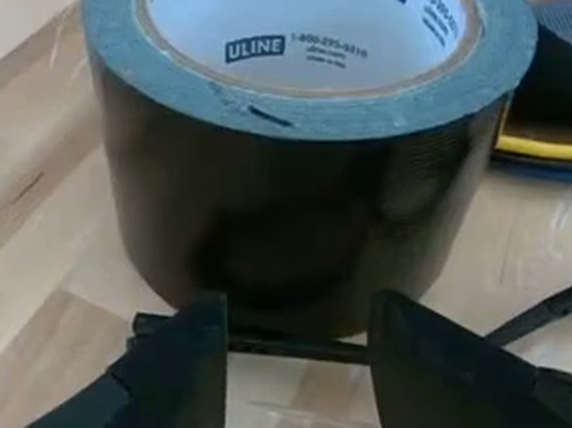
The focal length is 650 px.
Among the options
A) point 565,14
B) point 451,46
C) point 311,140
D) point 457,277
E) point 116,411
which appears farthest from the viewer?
point 565,14

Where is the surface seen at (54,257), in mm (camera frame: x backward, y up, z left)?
(-186, -13, 69)

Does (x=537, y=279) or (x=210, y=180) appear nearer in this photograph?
(x=210, y=180)

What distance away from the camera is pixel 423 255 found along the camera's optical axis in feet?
0.541

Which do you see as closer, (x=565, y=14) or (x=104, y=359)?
(x=104, y=359)

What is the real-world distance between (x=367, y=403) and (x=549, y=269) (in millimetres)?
71

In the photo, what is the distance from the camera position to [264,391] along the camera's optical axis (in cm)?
16.4

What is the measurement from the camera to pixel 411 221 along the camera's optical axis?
0.484 feet

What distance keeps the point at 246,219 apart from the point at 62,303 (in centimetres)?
7.0

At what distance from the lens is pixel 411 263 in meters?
0.163

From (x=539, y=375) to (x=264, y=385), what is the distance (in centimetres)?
10.0

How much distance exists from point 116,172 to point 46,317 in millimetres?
49

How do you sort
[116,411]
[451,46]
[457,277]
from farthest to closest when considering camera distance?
[457,277] → [451,46] → [116,411]

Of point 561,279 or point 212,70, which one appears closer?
point 212,70

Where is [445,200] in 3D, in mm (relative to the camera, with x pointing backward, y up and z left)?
(-149, 3, -35)

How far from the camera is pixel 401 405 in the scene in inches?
3.50

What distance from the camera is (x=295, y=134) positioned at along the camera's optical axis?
0.391 feet

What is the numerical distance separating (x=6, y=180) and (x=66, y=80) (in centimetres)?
5.5

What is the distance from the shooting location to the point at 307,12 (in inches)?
7.79

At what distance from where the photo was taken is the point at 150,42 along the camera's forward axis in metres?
0.136

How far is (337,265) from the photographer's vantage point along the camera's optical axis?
0.151 meters

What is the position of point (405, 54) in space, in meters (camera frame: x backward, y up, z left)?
(-0.185, 0.045, -0.033)
